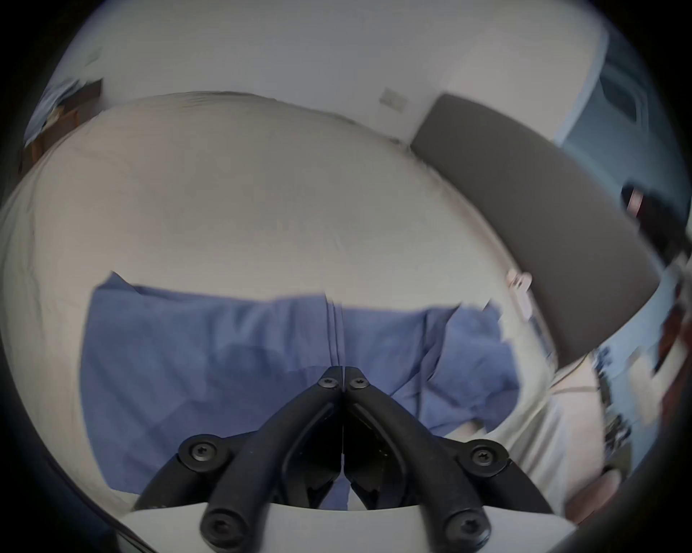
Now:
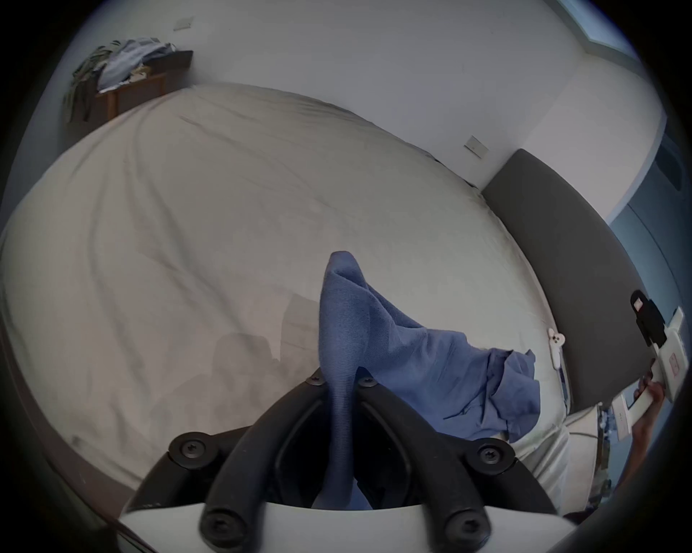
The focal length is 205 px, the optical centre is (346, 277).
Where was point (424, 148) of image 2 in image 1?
[335, 112]
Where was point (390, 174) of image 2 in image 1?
[256, 132]
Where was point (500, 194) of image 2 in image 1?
[429, 143]
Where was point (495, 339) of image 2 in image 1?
[393, 290]
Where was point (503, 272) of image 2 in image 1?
[424, 209]
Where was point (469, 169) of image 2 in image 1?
[389, 124]
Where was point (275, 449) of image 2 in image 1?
on the gripper
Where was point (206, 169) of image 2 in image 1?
out of view
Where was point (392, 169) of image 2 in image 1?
[264, 128]
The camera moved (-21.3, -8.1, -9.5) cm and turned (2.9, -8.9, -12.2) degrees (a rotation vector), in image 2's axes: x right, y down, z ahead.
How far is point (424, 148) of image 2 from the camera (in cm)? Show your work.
Same point in image 1: (335, 112)
Lens distortion: too large to triangulate
Depth by eye: about 111.1 cm
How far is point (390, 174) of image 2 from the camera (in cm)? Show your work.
Same point in image 1: (256, 132)
Lens distortion: too large to triangulate
Depth by eye: about 54.9 cm
